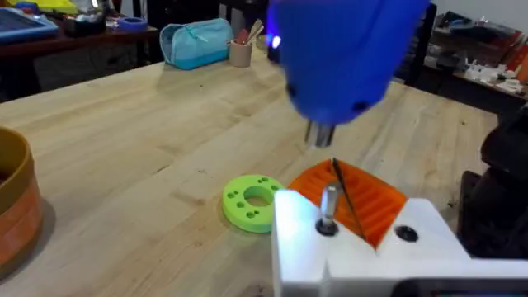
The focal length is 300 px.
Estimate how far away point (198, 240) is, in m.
0.338
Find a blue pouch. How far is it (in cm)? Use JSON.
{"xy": [198, 41], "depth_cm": 72.8}
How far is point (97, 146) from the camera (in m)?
0.449
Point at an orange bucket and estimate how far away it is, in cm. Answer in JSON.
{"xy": [12, 205], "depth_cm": 26.2}
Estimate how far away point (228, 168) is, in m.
0.450
